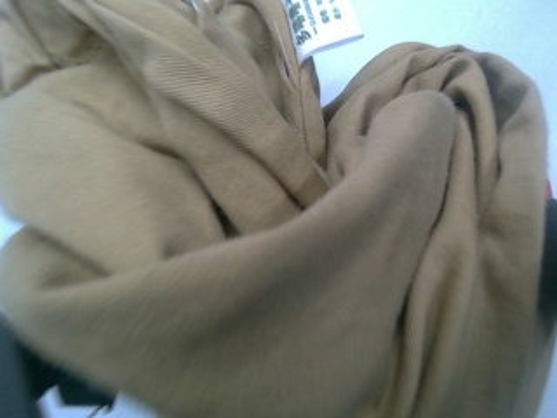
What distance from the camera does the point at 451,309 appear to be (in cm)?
6.8

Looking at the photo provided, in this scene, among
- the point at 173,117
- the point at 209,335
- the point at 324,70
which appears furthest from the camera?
the point at 324,70

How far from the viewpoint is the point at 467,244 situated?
0.234 ft

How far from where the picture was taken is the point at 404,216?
0.073 meters

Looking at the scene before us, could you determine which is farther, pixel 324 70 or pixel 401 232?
pixel 324 70

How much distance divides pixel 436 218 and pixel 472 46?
17.2cm

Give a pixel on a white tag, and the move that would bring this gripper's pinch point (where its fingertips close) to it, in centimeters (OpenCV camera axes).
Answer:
(319, 26), offset (0.3, -10.5, 10.2)

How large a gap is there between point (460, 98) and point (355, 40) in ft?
0.441

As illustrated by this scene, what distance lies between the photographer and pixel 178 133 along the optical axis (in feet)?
0.284

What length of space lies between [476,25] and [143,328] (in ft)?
0.771

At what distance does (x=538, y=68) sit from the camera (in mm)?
190

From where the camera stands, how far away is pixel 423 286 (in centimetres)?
7.1

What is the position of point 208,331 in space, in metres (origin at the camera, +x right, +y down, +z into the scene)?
(-0.011, 0.020, 0.063)

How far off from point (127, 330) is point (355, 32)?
0.656ft

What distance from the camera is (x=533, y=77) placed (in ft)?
0.616

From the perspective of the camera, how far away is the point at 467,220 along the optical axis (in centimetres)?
7.3

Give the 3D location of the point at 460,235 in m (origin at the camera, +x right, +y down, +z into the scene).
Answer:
(0.036, 0.005, 0.072)
